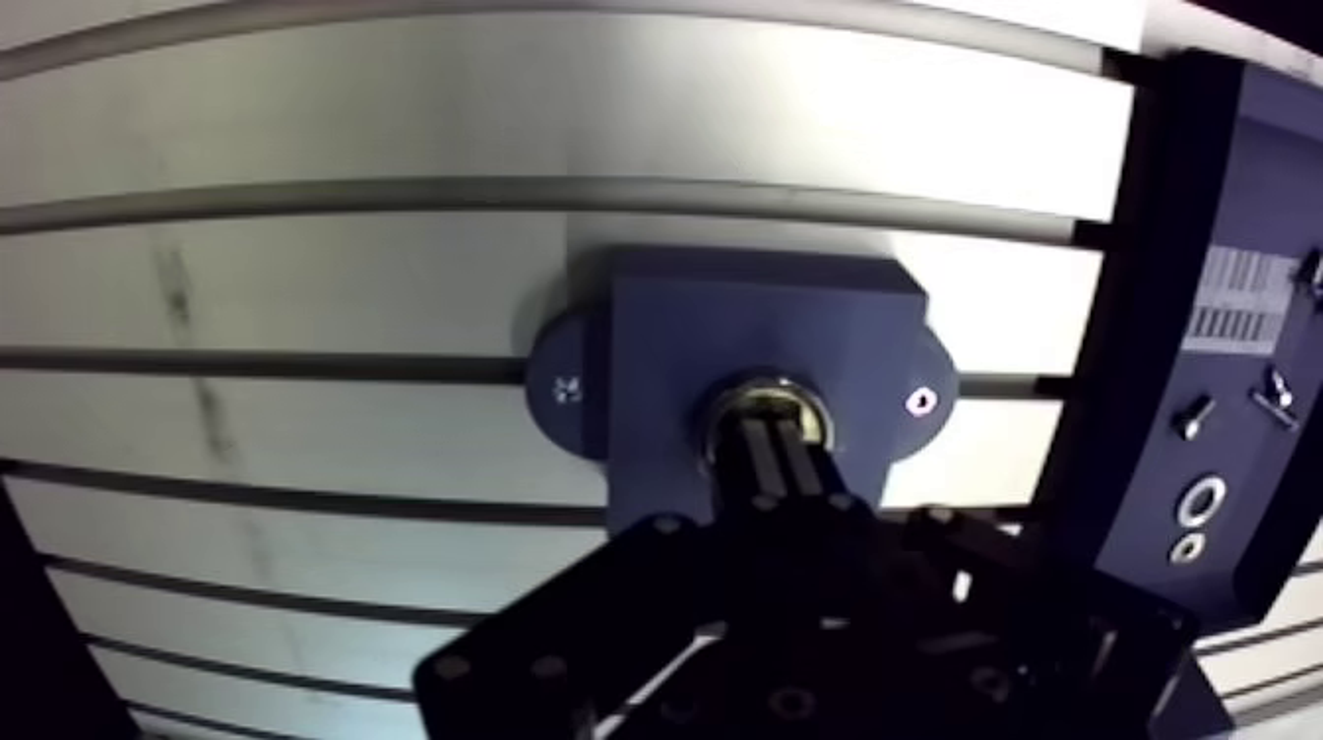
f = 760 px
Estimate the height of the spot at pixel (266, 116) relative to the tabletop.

0 mm

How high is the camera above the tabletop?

181 mm

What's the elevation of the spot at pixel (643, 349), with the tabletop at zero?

25 mm

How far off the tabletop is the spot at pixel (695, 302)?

25 mm

